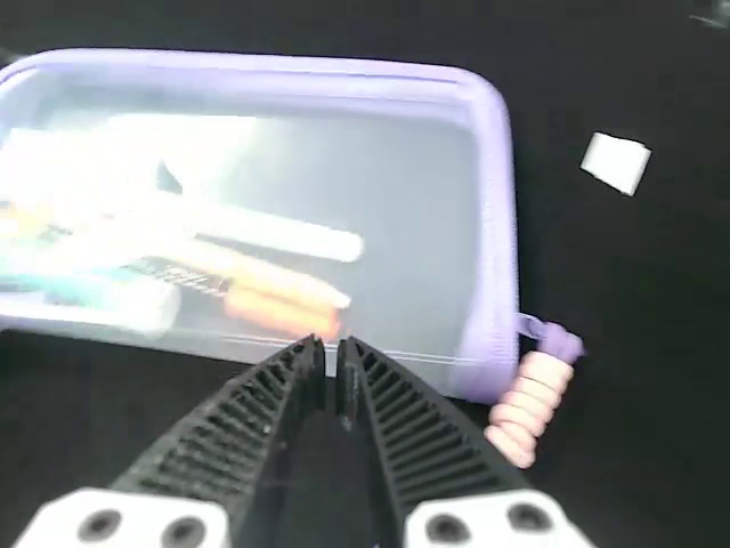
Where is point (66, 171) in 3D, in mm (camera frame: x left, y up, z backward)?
(126, 42, -224)

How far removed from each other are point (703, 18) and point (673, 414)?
19.0 centimetres

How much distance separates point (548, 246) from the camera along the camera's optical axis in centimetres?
21.0

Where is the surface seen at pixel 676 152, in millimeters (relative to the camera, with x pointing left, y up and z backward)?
(-137, 50, -223)

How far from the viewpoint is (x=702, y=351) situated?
19.4 centimetres

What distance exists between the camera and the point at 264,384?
0.371 ft

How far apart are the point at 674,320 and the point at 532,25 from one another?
0.148 meters

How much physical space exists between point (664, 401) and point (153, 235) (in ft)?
0.675

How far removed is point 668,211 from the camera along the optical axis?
0.214 meters

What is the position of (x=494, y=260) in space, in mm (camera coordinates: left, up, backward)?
(-50, 3, -192)

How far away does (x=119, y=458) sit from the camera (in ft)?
0.610

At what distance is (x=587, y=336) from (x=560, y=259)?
1.25 inches

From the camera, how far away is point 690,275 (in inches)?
8.08

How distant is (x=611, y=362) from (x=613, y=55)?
143 millimetres

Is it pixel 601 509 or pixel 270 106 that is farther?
pixel 270 106

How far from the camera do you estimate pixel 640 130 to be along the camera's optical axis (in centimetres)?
22.7

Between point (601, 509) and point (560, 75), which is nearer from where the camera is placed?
point (601, 509)

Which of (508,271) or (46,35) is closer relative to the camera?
(508,271)

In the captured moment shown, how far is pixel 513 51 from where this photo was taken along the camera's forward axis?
0.792 feet

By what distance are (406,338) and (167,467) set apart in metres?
0.120

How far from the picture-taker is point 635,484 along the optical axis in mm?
179
